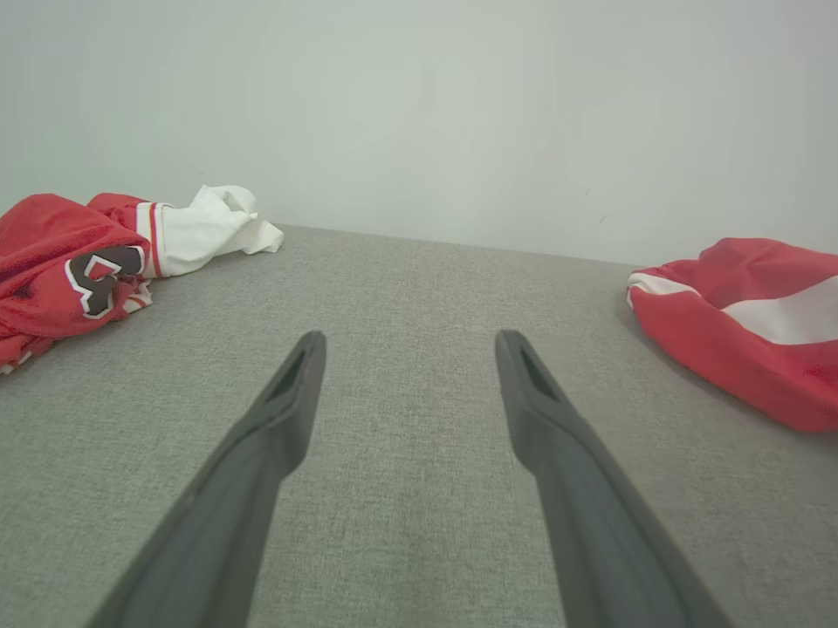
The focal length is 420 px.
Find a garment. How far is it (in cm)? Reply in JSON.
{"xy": [820, 332], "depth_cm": 22.6}
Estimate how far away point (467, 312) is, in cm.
31.6
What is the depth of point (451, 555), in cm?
17.6
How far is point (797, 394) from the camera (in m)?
0.23
